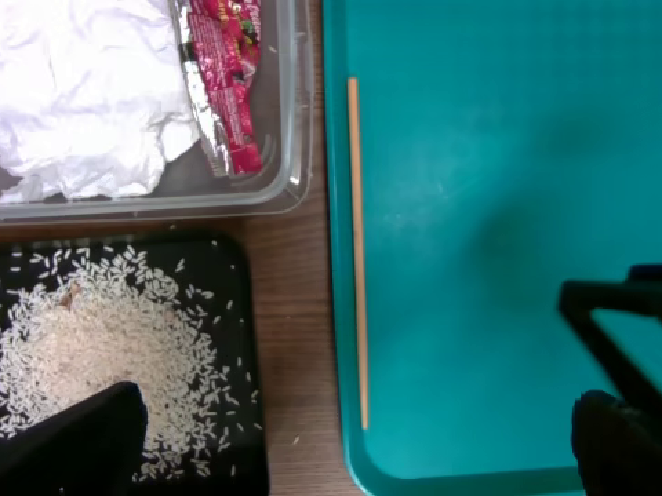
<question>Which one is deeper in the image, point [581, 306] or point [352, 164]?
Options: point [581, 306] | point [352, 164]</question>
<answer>point [352, 164]</answer>
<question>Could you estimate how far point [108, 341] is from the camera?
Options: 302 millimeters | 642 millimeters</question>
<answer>302 millimeters</answer>
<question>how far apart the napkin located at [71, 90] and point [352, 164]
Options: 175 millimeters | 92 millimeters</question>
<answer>175 millimeters</answer>
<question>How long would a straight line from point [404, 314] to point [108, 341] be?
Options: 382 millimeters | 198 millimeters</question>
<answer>198 millimeters</answer>
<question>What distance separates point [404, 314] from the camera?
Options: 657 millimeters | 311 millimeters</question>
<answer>311 millimeters</answer>
